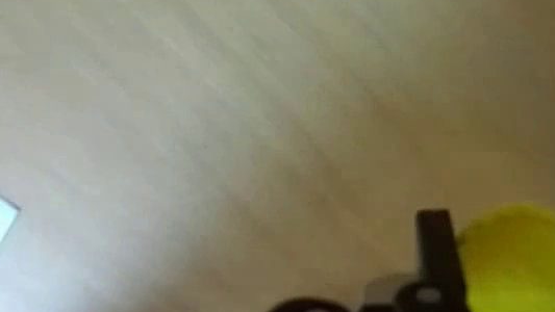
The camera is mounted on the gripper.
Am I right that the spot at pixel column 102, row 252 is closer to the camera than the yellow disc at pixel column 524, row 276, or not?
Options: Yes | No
No
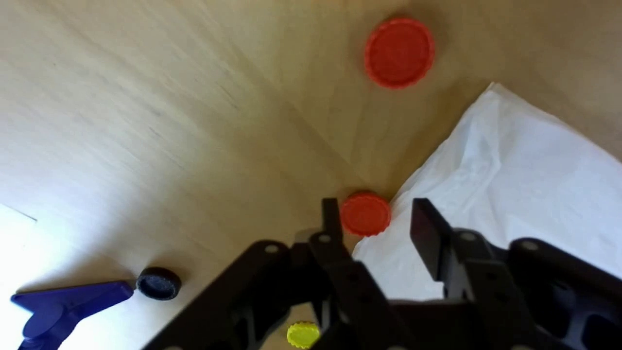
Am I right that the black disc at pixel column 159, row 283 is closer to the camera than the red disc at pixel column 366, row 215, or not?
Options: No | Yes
No
